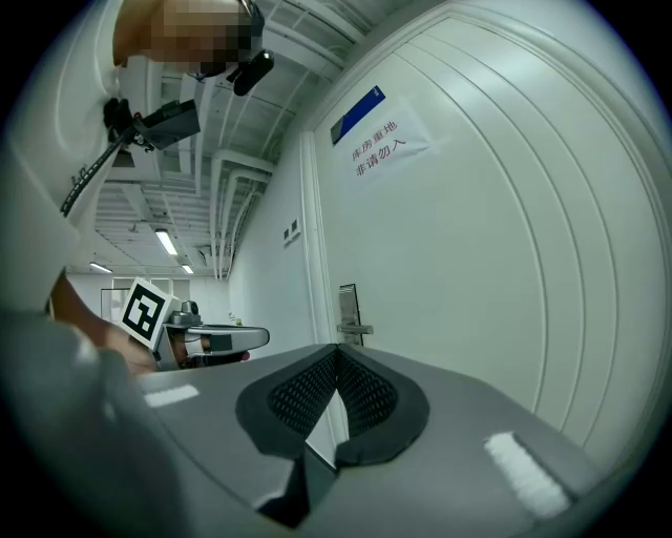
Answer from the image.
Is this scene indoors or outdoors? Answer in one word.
Indoors
How far off is pixel x=403, y=221 from whoever took this picture (centimeters)? Leave out the unit.
36.1
how far away is the lock plate at x=348, y=308 from the camera in this shot
Use centimeters. Leave out the unit.
49.6
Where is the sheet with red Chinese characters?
It is on the white door, just below the blue sign.
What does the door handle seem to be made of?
Shiny metal
